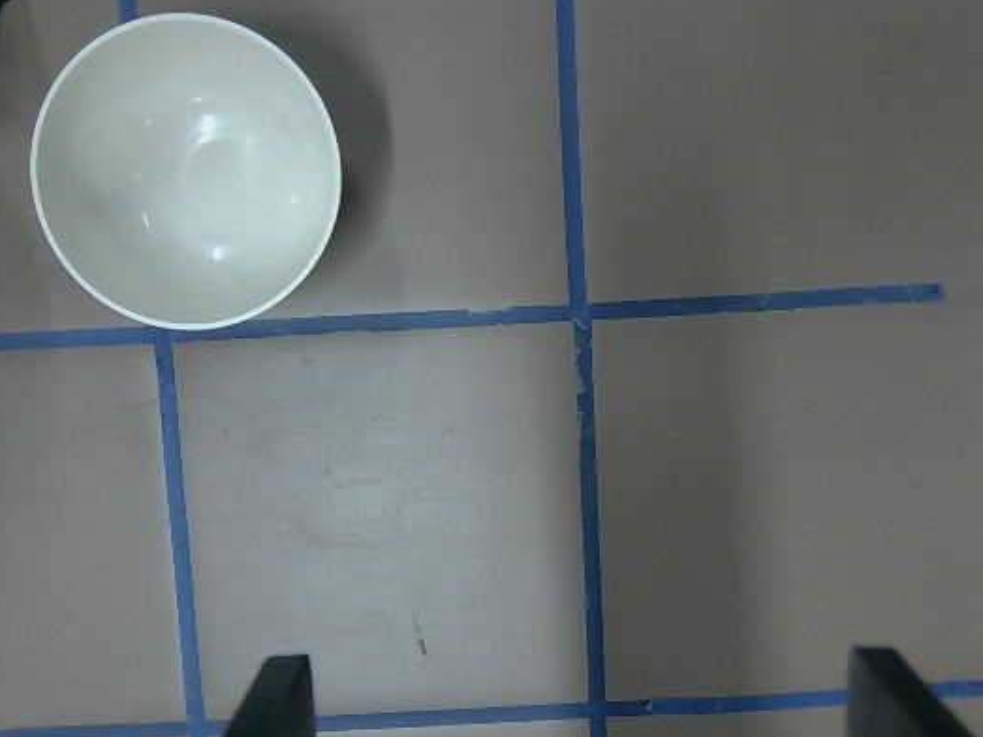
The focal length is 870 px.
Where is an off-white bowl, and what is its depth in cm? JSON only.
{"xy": [188, 168], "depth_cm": 48.5}
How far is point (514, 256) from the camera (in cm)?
49.1
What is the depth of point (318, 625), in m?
0.516
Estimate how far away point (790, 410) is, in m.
0.499
